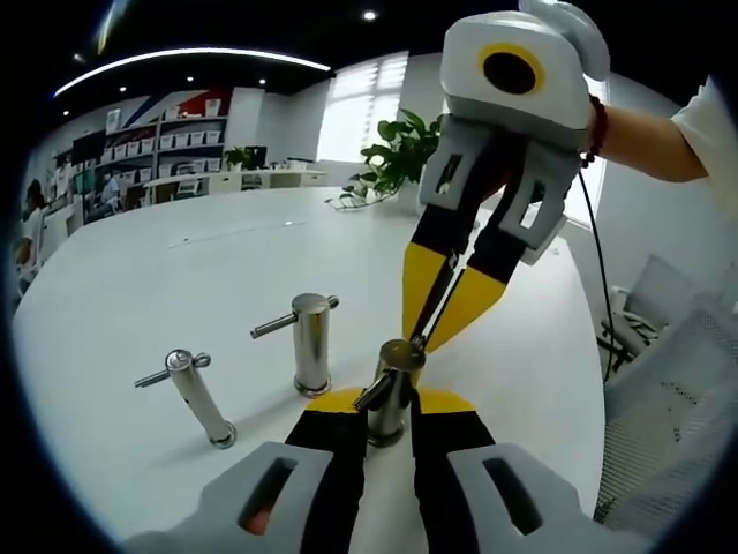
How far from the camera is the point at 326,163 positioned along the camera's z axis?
3683 millimetres

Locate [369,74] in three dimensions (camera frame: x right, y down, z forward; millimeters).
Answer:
(-232, -3219, 2785)

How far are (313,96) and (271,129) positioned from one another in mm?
1247

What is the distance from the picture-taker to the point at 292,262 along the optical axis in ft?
1.018

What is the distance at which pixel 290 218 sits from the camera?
1.683 ft

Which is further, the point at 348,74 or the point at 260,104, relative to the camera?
the point at 260,104

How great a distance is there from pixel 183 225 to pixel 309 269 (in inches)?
14.75

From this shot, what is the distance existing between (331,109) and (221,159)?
8.053 ft

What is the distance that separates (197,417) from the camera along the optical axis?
77mm

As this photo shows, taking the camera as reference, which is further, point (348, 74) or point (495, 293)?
point (348, 74)

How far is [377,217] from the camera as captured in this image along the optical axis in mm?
653

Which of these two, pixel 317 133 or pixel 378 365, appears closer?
pixel 378 365

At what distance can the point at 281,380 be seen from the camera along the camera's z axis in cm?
14.5

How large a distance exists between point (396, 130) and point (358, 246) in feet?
1.744

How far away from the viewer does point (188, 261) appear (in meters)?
0.260

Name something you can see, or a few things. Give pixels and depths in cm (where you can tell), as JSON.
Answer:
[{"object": "upright metal pin", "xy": [392, 382], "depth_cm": 9.2}, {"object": "thin cotter pin", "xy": [420, 343]}]

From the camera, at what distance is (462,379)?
0.569 feet

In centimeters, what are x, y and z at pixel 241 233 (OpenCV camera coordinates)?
(-26.0, -8.6, 38.4)
